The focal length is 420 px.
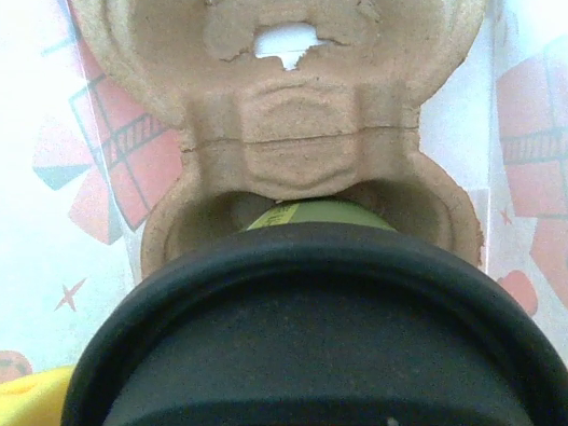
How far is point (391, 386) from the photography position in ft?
0.174

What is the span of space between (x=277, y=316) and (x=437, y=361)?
2.4cm

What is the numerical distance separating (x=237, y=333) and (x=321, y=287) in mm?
16

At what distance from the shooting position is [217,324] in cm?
6.6

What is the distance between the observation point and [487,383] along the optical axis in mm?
61

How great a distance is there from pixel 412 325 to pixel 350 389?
1.8cm

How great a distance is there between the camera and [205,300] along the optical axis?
2.85 inches

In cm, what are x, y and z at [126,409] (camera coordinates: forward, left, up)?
(6.0, 2.2, -2.8)

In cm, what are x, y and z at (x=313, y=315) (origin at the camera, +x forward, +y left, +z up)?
(6.4, -0.4, -1.6)

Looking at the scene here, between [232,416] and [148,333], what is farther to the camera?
[148,333]

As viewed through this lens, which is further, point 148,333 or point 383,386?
point 148,333

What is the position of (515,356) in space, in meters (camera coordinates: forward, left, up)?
(0.073, -0.041, -0.026)

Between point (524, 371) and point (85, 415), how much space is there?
0.081 m

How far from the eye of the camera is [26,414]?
0.241 feet

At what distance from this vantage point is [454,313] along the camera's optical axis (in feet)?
0.233

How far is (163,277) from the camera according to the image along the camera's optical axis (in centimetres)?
7.3

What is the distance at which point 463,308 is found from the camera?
0.232 ft

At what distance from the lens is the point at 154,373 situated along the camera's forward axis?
64 mm

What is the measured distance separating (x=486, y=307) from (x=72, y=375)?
0.074 metres

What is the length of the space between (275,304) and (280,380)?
0.049ft
